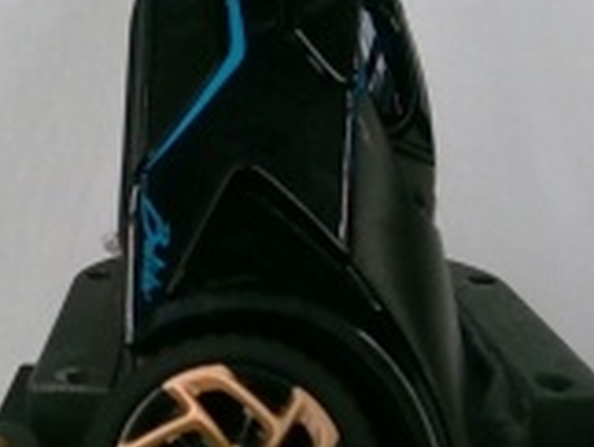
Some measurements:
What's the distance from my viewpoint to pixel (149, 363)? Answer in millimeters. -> Maybe 68 millimeters.
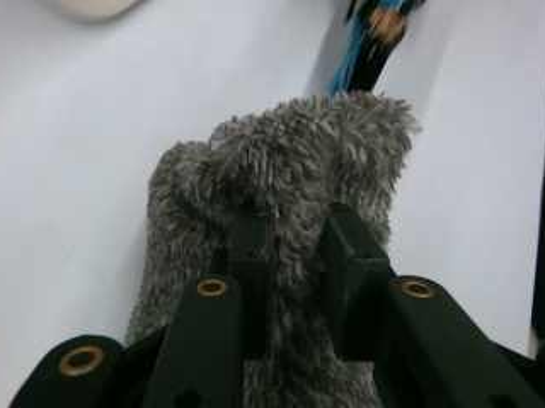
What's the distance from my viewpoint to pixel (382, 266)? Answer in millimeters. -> Maybe 77 millimeters.
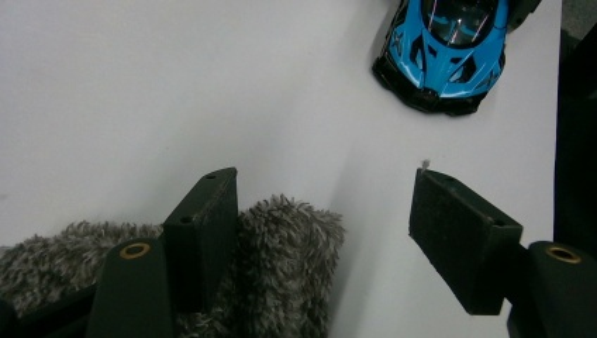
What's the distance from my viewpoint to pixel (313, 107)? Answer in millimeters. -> Maybe 174 millimeters.
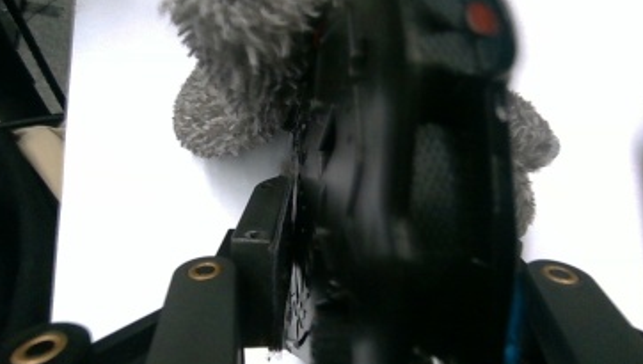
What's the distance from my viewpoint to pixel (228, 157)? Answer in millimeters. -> Maybe 199 millimeters.
